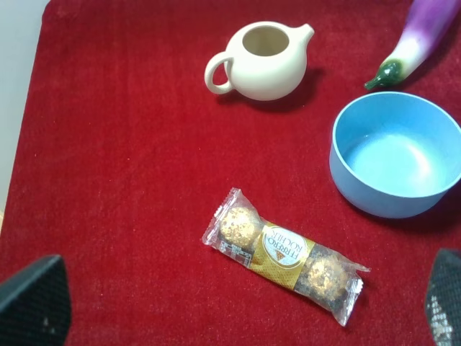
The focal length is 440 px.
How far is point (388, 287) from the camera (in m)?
0.365
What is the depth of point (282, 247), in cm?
34.8
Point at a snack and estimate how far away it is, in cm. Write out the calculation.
Pixel: (311, 269)
Edge pixels: (215, 212), (357, 297)
Size in the image = √((357 − 215)² + (297 − 212)²) = 165 px
Physical size ≈ 13.4 cm
Depth = focal length × physical size ÷ size in the image = 440 × 13.4 ÷ 165 = 35.7 cm
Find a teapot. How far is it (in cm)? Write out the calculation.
Pixel: (263, 58)
Edge pixels: (212, 57), (306, 64)
Size in the image = √((306 − 212)² + (64 − 57)²) = 94 px
Physical size ≈ 9.9 cm
Depth = focal length × physical size ÷ size in the image = 440 × 9.9 ÷ 94 = 46.3 cm
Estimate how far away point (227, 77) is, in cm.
50.5
